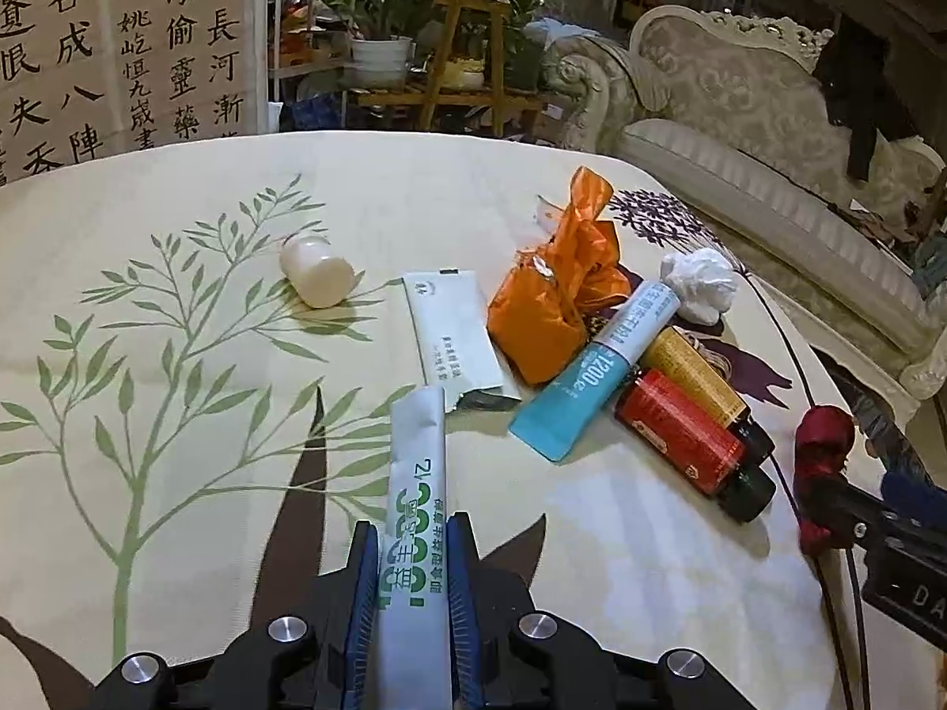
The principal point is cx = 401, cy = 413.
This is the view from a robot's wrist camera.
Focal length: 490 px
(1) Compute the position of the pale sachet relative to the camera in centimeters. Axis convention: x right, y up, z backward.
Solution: (1.7, 3.2, -19.1)
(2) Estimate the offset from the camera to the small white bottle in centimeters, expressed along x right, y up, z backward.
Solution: (-3.9, 6.3, -19.7)
